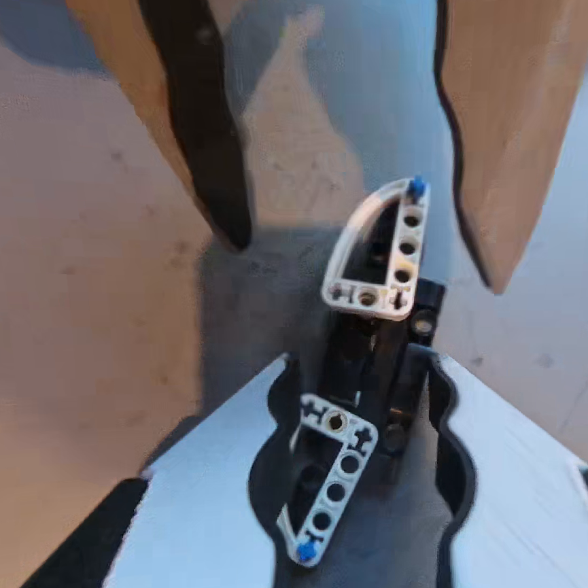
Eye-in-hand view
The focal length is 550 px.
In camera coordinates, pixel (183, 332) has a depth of 159 mm.
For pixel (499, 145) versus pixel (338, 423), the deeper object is pixel (338, 423).
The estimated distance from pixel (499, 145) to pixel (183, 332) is 101 mm.
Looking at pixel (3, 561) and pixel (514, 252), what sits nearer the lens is pixel (514, 252).
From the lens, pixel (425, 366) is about 140 mm away.
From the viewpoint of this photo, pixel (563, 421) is 147 mm away.
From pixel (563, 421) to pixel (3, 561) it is 157 mm.
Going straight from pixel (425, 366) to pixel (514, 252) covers 47 mm.
